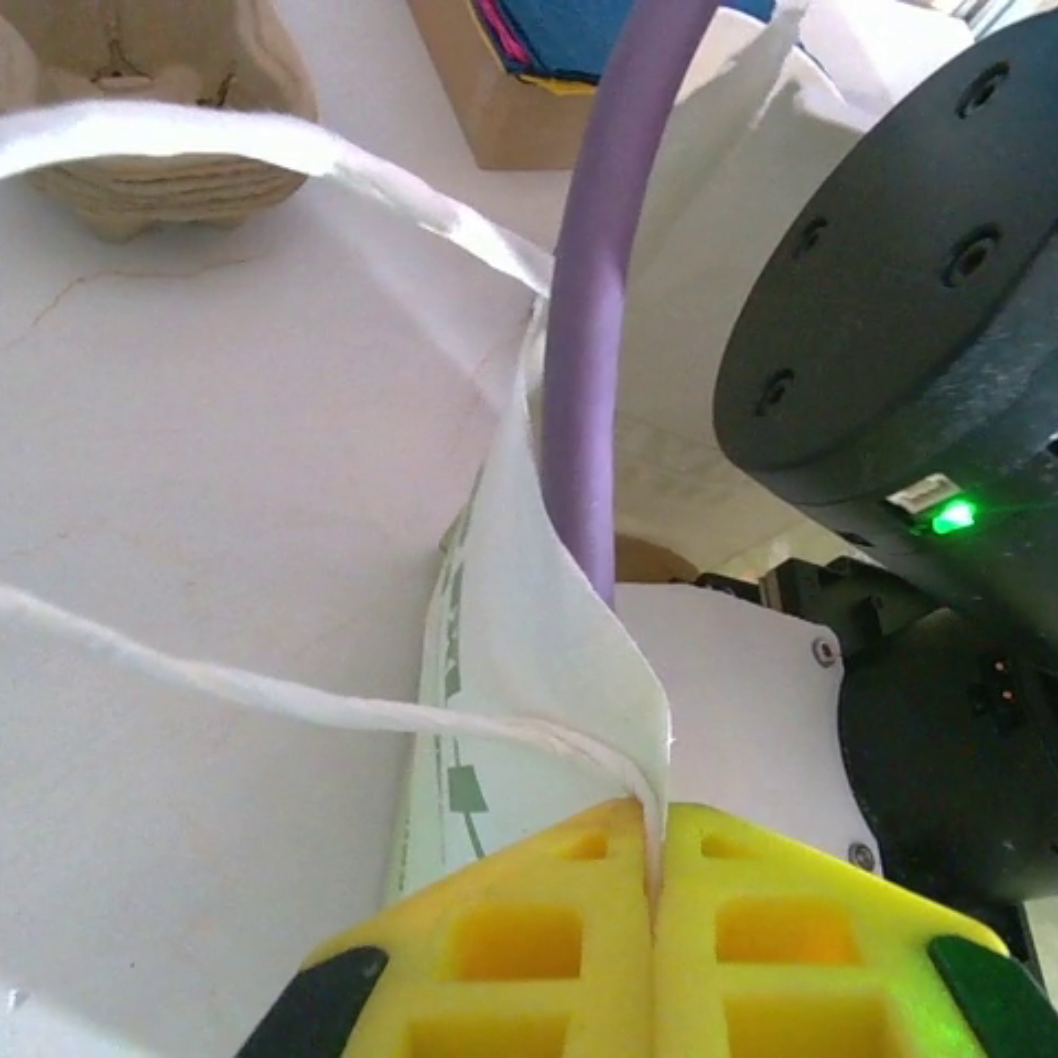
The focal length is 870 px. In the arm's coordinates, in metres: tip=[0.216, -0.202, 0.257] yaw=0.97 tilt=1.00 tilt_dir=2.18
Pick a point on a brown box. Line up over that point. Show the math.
Brown box: pixel (521, 126)
Spot straight below the gripper: (308, 919)
Gap right in the picture ≈ 0.038 m
Gap up in the picture ≈ 0.351 m
Picture right, in the arm's axes = (cos(yaw), sin(yaw)) = (cos(0.97), sin(0.97)) = (0.565, 0.825)
Picture up, in the arm's axes = (-sin(yaw), cos(yaw)) = (-0.825, 0.565)
Move = gap right × picture right + gap up × picture up = 0.038 × (0.565, 0.825) + 0.351 × (-0.825, 0.565) = (-0.268, 0.230) m
New position = tip + move = (0.216, -0.202) + (-0.268, 0.230) = (-0.052, 0.028) m
Length of the move = √((-0.268)² + 0.230²) = 0.353 m
Already lined up (within 0.02 m)? 0.353 ≥ 0.02, so no
